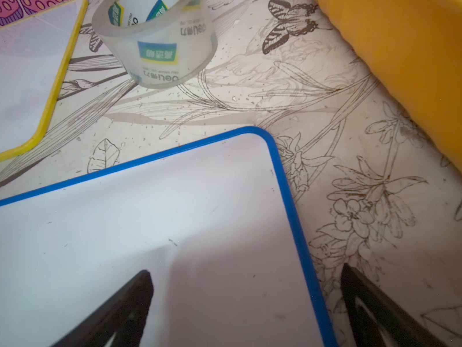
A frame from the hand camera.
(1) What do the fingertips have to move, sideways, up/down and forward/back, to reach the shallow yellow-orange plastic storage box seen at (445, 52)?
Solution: Using the gripper's own axes, the move from the fingertips to the shallow yellow-orange plastic storage box is 8.5 centimetres to the right, 9.3 centimetres up and 3.4 centimetres forward.
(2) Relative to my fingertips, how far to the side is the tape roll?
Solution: Measured left/right from the fingertips, the tape roll sits 7.2 centimetres to the left.
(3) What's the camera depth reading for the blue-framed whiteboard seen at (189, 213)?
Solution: From where the picture was taken, the blue-framed whiteboard is about 13.1 centimetres away.
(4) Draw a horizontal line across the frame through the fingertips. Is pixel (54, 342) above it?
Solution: No.
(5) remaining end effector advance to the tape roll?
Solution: The forward distance from the fingertips along the gripper's pointing direction to the tape roll is 12.8 centimetres.
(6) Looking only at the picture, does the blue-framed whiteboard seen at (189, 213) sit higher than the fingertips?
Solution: Yes.
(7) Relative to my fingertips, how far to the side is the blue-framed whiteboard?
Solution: To line the gripper up with the blue-framed whiteboard, it needs to move 3.9 centimetres to the left.
